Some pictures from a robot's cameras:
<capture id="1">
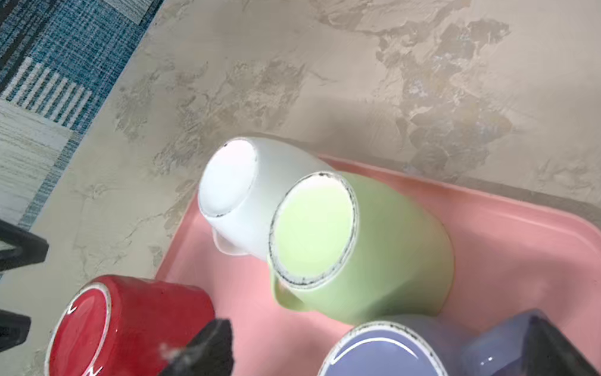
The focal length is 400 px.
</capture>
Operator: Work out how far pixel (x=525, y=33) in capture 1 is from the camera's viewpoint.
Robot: 11.0 inches
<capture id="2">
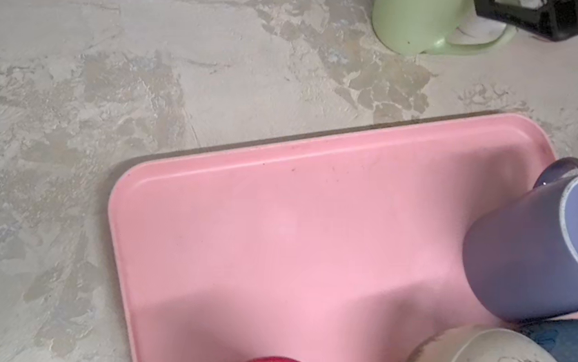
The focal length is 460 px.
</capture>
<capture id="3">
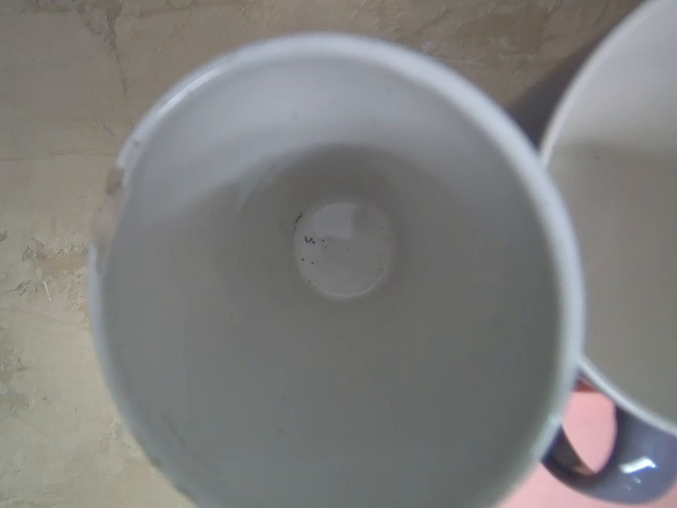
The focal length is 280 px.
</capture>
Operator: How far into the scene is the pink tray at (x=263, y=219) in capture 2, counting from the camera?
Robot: 13.3 inches
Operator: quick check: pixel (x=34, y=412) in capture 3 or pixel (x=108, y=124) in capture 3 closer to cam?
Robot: Pixel (x=108, y=124) in capture 3
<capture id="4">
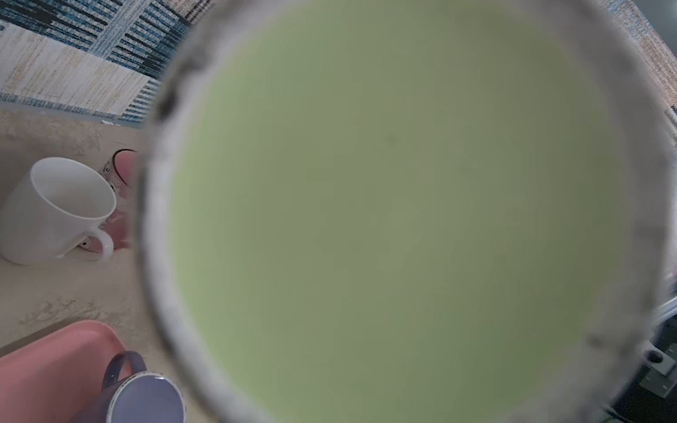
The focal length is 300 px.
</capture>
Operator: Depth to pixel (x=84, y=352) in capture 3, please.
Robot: 6.5 inches
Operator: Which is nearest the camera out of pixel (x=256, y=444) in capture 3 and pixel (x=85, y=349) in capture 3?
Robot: Pixel (x=256, y=444) in capture 3
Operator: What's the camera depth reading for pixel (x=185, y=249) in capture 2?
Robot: 12.3 inches
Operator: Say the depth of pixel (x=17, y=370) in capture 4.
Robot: 11.0 inches
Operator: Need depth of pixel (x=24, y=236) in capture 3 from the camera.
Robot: 6.3 inches
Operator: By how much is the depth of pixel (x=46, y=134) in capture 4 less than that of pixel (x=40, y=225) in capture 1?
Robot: 8.6 inches
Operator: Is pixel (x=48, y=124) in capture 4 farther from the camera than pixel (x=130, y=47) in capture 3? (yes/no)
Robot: Yes
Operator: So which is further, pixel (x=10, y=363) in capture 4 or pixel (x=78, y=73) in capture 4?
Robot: Pixel (x=78, y=73) in capture 4
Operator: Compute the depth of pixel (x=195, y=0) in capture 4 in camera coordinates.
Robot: 22.1 inches
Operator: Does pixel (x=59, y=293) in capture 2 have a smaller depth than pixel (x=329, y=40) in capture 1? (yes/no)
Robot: Yes
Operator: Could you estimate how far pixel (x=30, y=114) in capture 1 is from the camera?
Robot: 28.5 inches
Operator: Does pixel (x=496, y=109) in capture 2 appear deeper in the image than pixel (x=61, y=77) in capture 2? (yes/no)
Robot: Yes
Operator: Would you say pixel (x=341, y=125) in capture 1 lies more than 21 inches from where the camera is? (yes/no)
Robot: No
